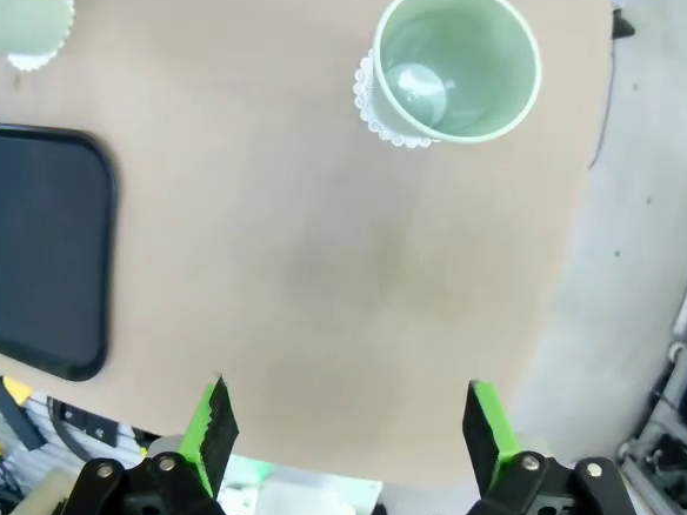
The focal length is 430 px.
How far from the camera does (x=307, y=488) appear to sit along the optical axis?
0.58 metres

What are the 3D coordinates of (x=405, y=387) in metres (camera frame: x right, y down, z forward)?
(0.061, 0.129, 0.407)

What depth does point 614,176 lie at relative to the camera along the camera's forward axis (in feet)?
4.11

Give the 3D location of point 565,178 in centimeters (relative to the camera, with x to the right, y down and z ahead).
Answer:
(20.8, -7.7, 36.1)

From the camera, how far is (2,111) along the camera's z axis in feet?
1.09

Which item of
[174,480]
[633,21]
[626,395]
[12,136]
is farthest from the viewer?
[626,395]

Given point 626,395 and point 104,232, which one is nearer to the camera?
point 104,232

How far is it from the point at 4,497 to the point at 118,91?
83.1 cm

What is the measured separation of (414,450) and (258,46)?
0.43 m

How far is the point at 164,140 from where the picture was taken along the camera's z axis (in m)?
0.35

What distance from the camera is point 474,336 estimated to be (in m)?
0.40

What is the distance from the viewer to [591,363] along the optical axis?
140.8cm

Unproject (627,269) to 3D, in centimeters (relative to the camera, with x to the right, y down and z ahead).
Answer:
(103.7, 3.3, 132.2)

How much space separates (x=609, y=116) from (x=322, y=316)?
135.1 centimetres

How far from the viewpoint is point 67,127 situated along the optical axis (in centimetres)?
34.1

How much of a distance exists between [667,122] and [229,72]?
160.3 cm

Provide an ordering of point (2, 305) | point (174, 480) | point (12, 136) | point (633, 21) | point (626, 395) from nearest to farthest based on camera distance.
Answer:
point (174, 480) → point (12, 136) → point (2, 305) → point (633, 21) → point (626, 395)

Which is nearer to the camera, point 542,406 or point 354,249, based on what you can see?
point 354,249

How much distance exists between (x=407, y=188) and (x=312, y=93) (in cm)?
11.5

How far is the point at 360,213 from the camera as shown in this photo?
36.7 centimetres

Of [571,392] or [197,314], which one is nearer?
[197,314]

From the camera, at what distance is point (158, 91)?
1.107ft

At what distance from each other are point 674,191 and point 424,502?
151.6 centimetres
